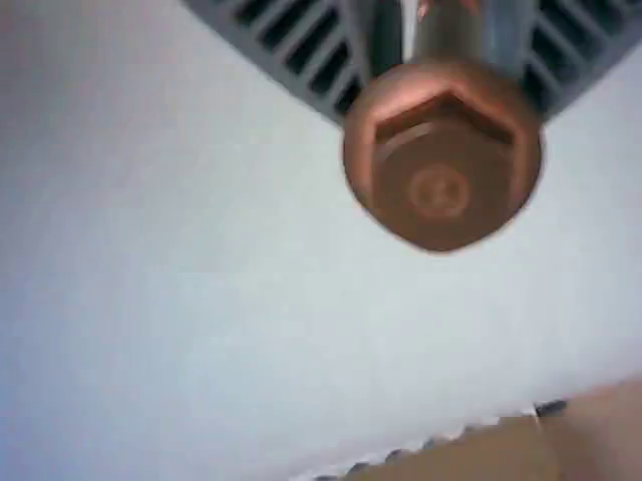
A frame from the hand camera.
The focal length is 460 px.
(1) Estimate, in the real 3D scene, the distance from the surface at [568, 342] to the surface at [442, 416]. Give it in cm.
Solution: About 9.6 centimetres
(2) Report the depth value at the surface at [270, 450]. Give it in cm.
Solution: About 29.5 centimetres
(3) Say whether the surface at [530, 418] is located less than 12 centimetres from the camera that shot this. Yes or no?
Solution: No
